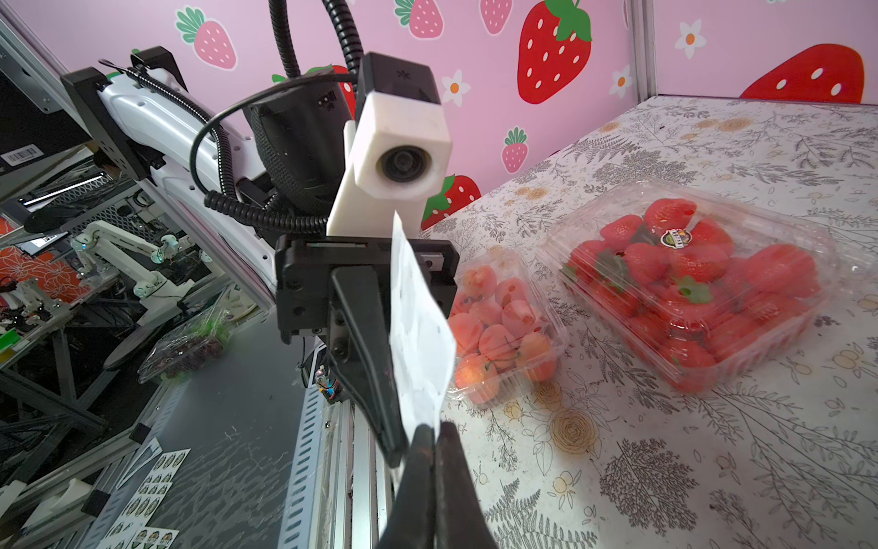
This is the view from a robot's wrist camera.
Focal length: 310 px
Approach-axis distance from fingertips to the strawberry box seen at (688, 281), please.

~0.17 meters

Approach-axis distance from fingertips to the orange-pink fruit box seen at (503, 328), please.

~0.20 meters

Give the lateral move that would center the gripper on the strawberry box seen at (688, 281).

right: 0.22 meters

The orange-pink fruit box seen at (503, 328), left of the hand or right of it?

right

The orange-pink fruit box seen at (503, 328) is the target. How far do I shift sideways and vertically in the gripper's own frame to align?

right: 0.07 meters, down: 0.11 meters

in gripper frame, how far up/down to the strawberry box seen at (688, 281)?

down: 0.04 meters

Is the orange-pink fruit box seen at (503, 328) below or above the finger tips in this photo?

above

